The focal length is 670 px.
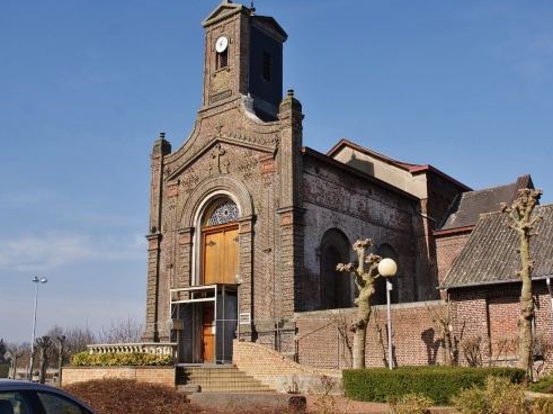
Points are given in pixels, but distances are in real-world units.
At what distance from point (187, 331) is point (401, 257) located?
11.3 meters

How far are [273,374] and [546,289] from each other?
9.24 metres

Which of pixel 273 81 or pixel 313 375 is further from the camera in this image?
pixel 273 81

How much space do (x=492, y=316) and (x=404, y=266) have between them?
11187mm

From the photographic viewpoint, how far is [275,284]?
2580cm

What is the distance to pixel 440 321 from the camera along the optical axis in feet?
72.6

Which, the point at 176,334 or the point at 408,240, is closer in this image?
the point at 176,334

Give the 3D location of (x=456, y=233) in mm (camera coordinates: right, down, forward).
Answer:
(9235, 1355, 34044)

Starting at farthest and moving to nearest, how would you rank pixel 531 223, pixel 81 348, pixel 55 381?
pixel 81 348 > pixel 55 381 > pixel 531 223

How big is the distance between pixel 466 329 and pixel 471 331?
189 mm

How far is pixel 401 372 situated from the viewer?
16.3 m

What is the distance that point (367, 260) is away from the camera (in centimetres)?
2146

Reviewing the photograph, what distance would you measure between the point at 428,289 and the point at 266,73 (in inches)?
532

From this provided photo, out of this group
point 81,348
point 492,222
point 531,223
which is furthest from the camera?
point 81,348

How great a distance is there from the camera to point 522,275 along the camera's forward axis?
19307 mm

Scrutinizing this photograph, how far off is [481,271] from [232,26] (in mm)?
16276

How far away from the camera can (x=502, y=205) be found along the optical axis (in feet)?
67.8

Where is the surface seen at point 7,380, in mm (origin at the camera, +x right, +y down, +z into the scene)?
(-2907, 1881, 7393)

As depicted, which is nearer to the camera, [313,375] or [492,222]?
[313,375]

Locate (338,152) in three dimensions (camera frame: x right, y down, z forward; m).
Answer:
(3.54, -3.12, 38.22)

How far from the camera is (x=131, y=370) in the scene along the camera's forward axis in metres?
21.0

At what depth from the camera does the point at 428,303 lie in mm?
22819

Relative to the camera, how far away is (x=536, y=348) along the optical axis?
2049cm
